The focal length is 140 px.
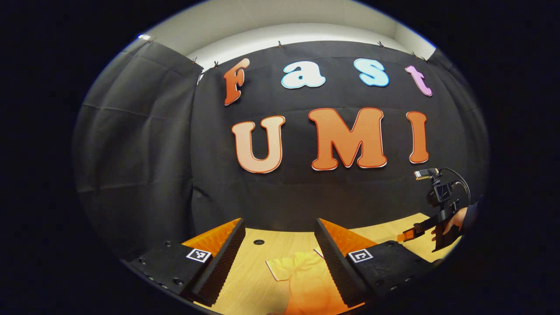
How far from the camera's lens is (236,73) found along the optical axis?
0.73 m

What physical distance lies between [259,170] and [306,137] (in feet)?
0.97

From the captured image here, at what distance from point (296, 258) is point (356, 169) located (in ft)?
1.68

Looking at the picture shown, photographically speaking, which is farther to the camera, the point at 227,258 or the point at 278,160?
the point at 278,160

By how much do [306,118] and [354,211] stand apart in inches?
22.64

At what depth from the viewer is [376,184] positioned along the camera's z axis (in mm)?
555

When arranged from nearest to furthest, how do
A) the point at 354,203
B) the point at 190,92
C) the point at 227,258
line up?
the point at 227,258
the point at 354,203
the point at 190,92

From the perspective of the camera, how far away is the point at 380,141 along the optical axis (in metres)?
0.54

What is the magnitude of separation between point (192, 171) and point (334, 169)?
0.81m

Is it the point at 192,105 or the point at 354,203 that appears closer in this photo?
the point at 354,203

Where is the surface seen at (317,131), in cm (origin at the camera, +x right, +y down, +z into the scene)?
(17.7, -15.1, 62.1)

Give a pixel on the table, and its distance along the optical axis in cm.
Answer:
(258, 262), 39.3 cm

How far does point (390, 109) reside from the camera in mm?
509

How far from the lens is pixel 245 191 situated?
2.345 ft

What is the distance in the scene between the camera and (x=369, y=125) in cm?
55.3

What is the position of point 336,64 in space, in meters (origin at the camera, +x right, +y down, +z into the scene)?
(0.323, -0.621, 0.573)

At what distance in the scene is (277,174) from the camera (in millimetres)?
673

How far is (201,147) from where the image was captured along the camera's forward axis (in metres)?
0.75
